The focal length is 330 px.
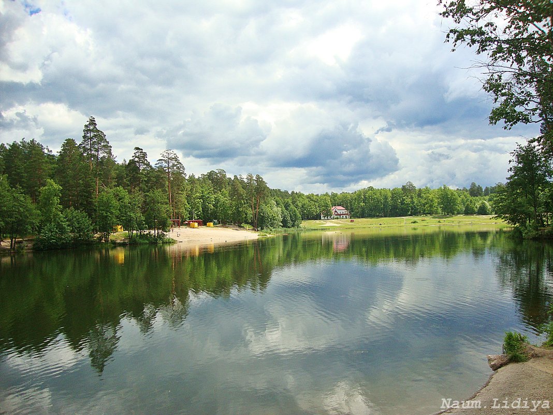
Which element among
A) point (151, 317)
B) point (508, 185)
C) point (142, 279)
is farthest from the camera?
point (508, 185)

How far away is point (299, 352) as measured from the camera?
1246 centimetres

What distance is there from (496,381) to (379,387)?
3263mm

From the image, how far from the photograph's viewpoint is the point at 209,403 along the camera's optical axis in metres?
9.26

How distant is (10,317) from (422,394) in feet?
67.8

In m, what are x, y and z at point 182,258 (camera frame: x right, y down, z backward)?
(-12.07, 6.48, -41.91)

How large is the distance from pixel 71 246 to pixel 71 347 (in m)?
53.5

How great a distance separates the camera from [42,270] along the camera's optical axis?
33.9m

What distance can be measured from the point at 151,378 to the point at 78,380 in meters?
2.53

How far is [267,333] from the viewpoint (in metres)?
14.7

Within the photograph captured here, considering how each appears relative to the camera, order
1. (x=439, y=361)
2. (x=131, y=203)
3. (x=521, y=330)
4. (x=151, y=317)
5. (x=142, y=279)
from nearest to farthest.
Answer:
(x=439, y=361), (x=521, y=330), (x=151, y=317), (x=142, y=279), (x=131, y=203)

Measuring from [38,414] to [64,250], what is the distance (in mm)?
54363

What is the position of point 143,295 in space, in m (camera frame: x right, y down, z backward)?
(-9.14, 6.03, -22.48)

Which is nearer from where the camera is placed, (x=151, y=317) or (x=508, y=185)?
(x=151, y=317)

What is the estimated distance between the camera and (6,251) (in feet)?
166

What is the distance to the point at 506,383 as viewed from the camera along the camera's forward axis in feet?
29.5

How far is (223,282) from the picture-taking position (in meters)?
26.4

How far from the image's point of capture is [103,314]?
59.8 feet

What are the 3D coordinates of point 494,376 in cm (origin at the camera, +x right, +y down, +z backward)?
(647, 503, -974)

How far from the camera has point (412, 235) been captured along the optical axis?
71.6 m

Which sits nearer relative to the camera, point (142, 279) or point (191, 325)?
point (191, 325)

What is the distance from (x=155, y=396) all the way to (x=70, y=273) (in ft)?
90.4
